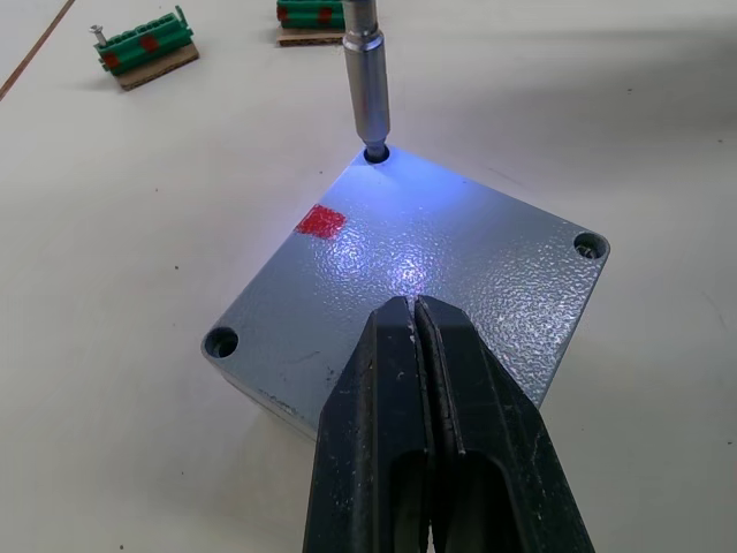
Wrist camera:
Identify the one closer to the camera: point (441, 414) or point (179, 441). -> Point (441, 414).
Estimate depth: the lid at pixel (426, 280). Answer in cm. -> 11.1 centimeters.
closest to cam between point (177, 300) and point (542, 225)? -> Point (542, 225).
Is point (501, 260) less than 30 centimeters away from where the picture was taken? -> Yes.
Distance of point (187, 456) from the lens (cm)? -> 12.7 centimeters.
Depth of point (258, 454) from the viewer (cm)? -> 12.6 centimeters.
